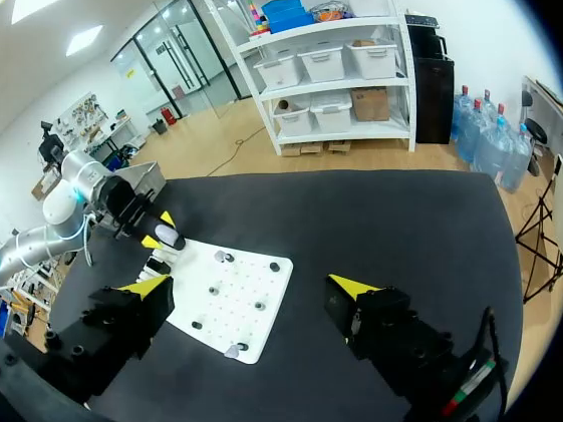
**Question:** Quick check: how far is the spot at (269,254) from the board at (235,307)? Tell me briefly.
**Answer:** Close to 0.10 metres.

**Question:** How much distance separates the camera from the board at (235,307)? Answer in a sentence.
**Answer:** That's 0.27 metres.

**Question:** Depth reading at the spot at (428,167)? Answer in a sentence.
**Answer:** It's 1.24 metres away.

